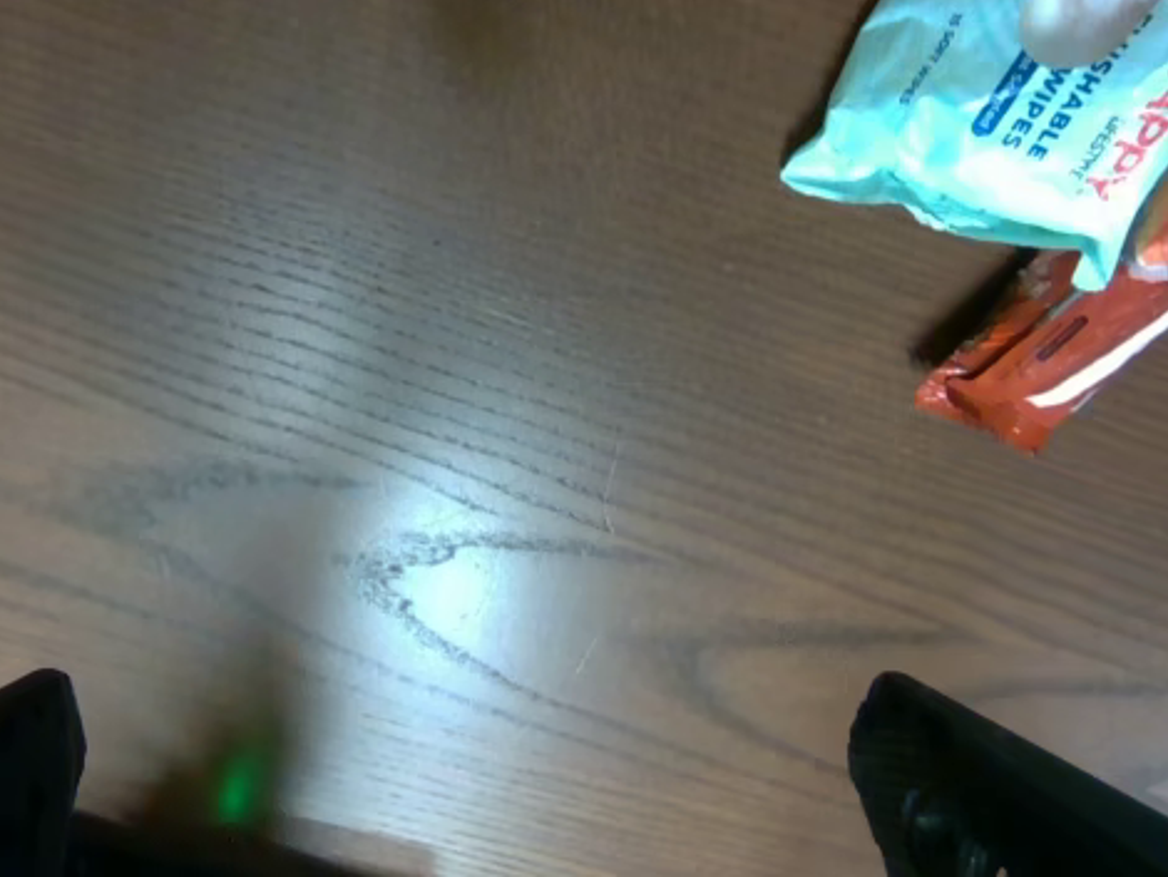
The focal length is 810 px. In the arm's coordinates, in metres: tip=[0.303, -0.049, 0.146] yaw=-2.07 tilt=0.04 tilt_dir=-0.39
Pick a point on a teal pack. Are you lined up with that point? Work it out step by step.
Teal pack: at (1017, 147)
Where the gripper would land: (467, 327)
Offset right in the picture ≈ 0.126 m
Offset up in the picture ≈ 0.055 m
Picture right, in the arm's axes = (cos(yaw), sin(yaw)) = (cos(-2.07), sin(-2.07)) = (-0.479, -0.878)
Picture up, in the arm's axes = (-sin(yaw), cos(yaw)) = (0.878, -0.479)
Move = offset right * picture right + offset up * picture up = 0.126 * (-0.479, -0.878) + 0.055 * (0.878, -0.479) = (-0.012, -0.137) m
Target = tip + move = (0.303, -0.049) + (-0.012, -0.137) = (0.291, -0.186) m
Length of the move = sqrt((-0.012)^2 + (-0.137)^2) = 0.138 m
Lined up (within 0.02 m)? 0.138 >= 0.02, so no
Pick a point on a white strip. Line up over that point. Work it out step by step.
White strip: at (1117, 356)
Where the gripper would land: (467, 327)
Offset right in the picture ≈ 0.175 m
Offset up in the picture ≈ 0.001 m
Picture right, in the arm's axes = (cos(yaw), sin(yaw)) = (cos(-2.07), sin(-2.07)) = (-0.479, -0.878)
Picture up, in the arm's axes = (-sin(yaw), cos(yaw)) = (0.878, -0.479)
Move = offset right * picture right + offset up * picture up = 0.175 * (-0.479, -0.878) + 0.001 * (0.878, -0.479) = (-0.083, -0.154) m
Target = tip + move = (0.303, -0.049) + (-0.083, -0.154) = (0.220, -0.203) m
Length of the move = sqrt((-0.083)^2 + (-0.154)^2) = 0.175 m
Lined up before moving (within 0.02 m)? 0.175 >= 0.02, so no
